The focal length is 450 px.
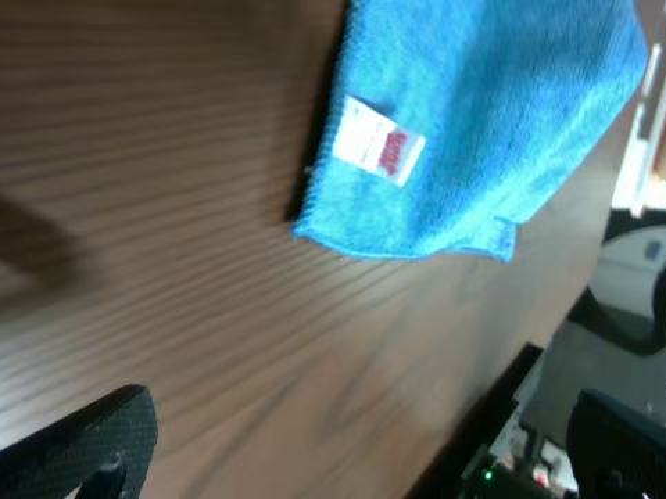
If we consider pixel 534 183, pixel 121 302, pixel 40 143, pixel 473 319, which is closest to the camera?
pixel 40 143

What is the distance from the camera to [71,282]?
0.111m

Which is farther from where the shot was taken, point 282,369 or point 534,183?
point 534,183

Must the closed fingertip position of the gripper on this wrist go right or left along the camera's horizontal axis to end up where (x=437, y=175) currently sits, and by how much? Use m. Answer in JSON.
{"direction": "right", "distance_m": 0.046}

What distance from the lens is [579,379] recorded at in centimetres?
308.5

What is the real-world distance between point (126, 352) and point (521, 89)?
19.5 cm

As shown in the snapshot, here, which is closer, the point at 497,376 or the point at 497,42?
the point at 497,42

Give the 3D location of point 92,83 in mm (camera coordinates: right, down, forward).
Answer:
(-53, -37, 101)

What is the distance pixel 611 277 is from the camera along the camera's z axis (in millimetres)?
3055

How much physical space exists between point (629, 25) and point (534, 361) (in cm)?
40.7

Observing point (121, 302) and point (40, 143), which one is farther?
point (121, 302)

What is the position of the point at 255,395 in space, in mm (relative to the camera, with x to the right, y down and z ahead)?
(-30, 57, 175)

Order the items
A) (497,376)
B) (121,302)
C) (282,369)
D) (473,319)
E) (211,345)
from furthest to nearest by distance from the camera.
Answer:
(497,376) → (473,319) → (282,369) → (211,345) → (121,302)

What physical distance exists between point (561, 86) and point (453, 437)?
0.317m

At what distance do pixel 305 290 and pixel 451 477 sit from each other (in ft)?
0.942

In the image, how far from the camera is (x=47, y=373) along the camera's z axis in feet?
0.370

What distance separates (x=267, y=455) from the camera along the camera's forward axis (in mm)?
192

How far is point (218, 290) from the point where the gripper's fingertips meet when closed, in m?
0.068

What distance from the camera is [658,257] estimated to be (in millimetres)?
2896

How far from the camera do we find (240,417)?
17.2cm

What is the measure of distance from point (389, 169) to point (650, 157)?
40.23 inches

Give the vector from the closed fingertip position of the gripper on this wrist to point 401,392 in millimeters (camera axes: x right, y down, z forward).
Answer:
(39, 57, 187)

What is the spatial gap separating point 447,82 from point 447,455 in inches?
13.11

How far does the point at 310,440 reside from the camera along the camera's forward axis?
215mm

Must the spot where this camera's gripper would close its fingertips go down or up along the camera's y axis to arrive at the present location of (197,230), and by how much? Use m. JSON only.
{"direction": "up", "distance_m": 0.039}

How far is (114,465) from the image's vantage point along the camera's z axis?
0.084 m

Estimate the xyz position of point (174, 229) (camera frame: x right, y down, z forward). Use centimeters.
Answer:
(-4.4, -0.6, 12.8)
